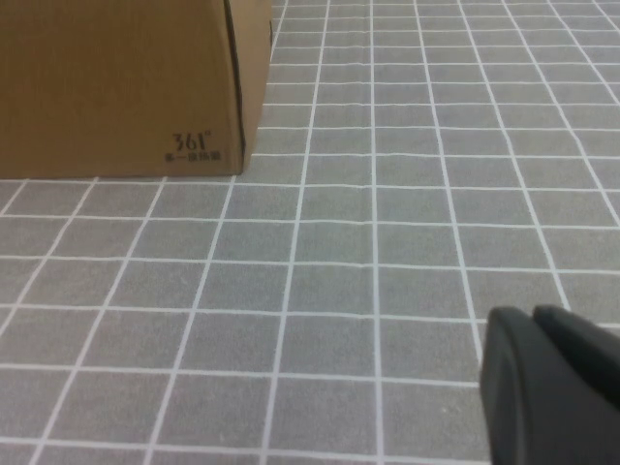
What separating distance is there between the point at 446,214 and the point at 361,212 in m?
0.05

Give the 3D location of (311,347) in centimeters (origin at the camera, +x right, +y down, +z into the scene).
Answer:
(0.5, 5.3, 28.5)

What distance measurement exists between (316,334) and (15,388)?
0.467 ft

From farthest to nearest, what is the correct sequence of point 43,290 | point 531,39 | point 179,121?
point 531,39, point 179,121, point 43,290

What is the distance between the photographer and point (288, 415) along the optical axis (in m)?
0.26

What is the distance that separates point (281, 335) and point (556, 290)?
5.80 inches

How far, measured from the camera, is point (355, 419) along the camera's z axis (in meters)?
0.25

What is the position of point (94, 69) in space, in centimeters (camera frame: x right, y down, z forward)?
(-12.1, -10.0, 34.5)

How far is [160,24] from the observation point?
0.32 m

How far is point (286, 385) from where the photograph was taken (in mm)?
268

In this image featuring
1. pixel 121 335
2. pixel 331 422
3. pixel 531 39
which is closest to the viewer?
pixel 331 422

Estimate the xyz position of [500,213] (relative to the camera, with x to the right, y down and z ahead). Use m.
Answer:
(0.122, -0.016, 0.361)

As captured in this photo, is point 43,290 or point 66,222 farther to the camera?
point 66,222

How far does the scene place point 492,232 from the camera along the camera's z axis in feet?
1.14

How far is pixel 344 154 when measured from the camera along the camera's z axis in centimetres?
41.9

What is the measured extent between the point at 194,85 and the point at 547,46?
36.4 cm

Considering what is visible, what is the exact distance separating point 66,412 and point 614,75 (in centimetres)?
49.2

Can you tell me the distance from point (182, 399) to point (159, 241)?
116 mm

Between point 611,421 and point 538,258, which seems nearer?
point 611,421

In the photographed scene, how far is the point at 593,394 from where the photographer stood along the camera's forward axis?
84 millimetres

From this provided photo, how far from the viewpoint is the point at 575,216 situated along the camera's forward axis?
357 mm

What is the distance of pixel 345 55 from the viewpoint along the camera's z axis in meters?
0.55
